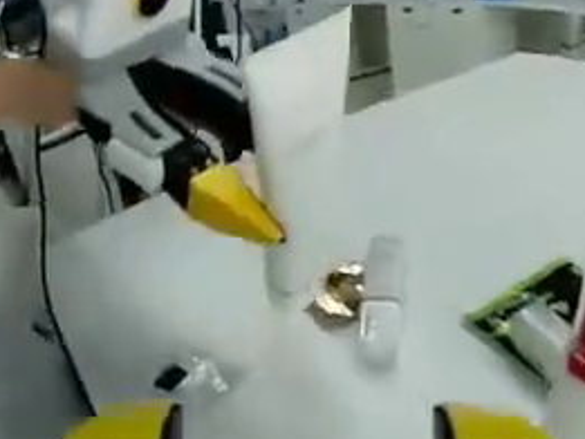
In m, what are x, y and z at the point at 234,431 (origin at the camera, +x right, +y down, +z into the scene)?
(-0.037, 0.132, 0.271)

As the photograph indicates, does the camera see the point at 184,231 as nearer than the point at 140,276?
No

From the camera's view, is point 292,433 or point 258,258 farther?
point 258,258

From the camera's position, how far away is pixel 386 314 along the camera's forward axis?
0.307m

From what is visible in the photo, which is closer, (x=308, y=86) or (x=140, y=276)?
(x=308, y=86)

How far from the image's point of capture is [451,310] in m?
0.331

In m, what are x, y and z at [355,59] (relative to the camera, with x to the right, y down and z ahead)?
(0.528, -1.359, 3.813)

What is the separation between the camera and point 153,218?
55.5 cm

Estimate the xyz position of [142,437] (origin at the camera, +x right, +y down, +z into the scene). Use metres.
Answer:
(-0.034, 0.049, 0.093)

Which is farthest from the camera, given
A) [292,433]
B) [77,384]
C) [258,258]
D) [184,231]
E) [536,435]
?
[184,231]

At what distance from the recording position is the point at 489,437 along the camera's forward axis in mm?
92

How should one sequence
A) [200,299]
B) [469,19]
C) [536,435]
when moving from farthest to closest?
[469,19] > [200,299] > [536,435]

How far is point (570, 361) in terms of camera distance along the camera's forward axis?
12.6 centimetres

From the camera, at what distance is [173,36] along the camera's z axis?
10.02 inches

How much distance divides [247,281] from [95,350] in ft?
0.480

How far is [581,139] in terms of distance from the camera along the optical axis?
548mm

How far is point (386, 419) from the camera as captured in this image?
0.260 meters

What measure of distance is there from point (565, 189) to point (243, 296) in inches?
13.85

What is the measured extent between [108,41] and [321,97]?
11.5 centimetres

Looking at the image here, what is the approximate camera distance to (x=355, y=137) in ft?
2.224

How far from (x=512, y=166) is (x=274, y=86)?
431 mm

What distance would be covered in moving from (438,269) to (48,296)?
0.375m

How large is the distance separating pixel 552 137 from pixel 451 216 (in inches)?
10.14
